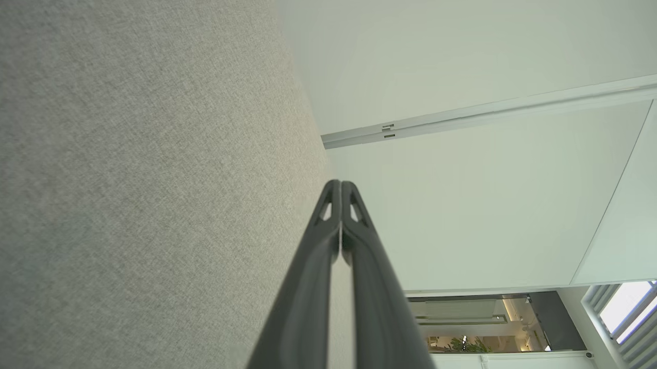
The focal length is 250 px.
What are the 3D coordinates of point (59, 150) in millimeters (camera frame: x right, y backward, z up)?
(-116, -101, 14)

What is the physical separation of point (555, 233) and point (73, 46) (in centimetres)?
122.2

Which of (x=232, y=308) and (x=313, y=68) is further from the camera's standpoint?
(x=313, y=68)

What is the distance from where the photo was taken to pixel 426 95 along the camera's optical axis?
2.219ft

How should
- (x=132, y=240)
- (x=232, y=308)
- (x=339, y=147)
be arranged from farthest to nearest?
(x=339, y=147) → (x=232, y=308) → (x=132, y=240)

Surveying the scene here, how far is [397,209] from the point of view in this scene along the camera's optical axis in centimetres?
91.6

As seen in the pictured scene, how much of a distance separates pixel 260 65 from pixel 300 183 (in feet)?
0.451

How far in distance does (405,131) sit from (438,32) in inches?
10.30

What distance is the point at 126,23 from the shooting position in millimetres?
126

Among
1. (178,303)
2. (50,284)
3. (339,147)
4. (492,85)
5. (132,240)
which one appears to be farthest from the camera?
(339,147)

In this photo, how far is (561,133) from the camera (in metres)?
0.675

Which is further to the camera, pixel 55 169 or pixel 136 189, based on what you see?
pixel 136 189

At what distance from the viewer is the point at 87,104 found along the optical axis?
0.110 m

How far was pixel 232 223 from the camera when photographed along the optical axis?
0.634ft

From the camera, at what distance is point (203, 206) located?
170mm

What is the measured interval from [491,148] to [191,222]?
0.818 m

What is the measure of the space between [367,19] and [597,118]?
0.669m

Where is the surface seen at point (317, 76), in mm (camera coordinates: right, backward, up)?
(-31, -688, 302)

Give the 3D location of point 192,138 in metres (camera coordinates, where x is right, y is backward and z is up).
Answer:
(-0.090, -0.163, 0.031)

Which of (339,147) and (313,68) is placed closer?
(313,68)

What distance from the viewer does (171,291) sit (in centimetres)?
14.8

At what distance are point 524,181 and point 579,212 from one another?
245 millimetres

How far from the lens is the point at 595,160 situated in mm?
696
